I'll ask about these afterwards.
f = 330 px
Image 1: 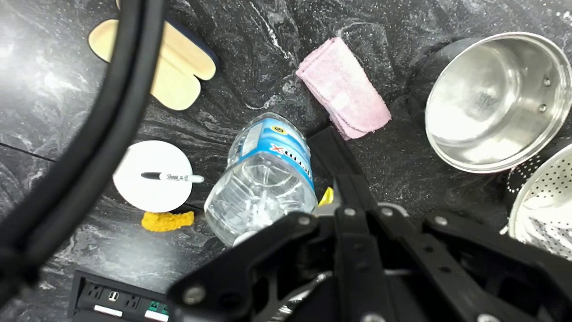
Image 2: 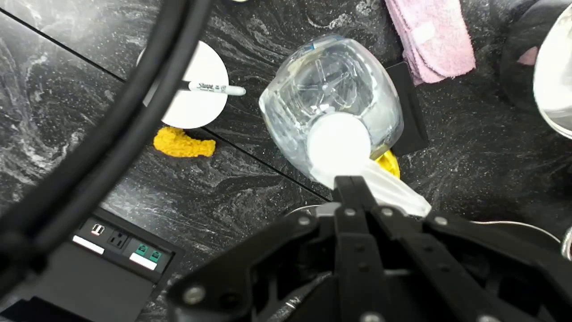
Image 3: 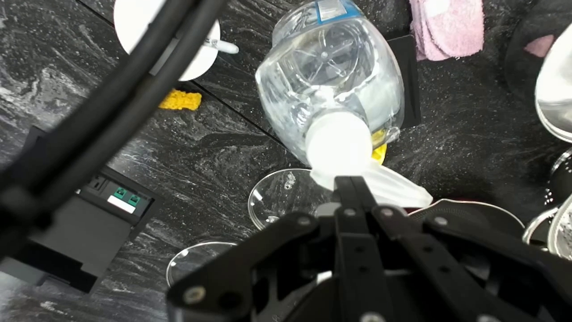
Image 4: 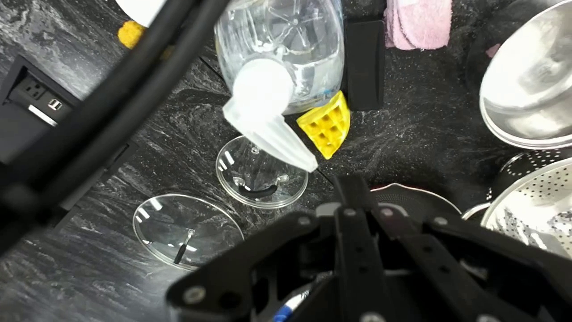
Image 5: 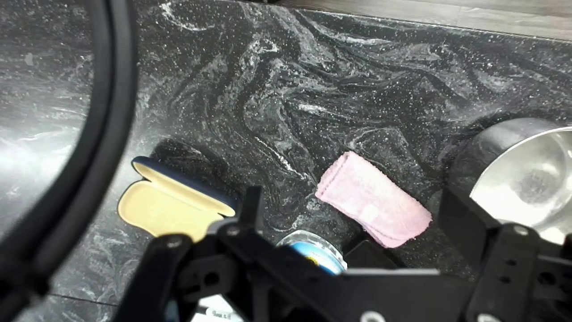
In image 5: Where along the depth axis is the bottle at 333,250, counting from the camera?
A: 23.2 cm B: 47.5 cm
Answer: B
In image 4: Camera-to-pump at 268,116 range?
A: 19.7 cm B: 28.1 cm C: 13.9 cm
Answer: A
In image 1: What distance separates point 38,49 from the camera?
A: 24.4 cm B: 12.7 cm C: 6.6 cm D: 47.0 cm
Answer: D
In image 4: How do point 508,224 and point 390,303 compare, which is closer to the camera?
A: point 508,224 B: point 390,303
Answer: B
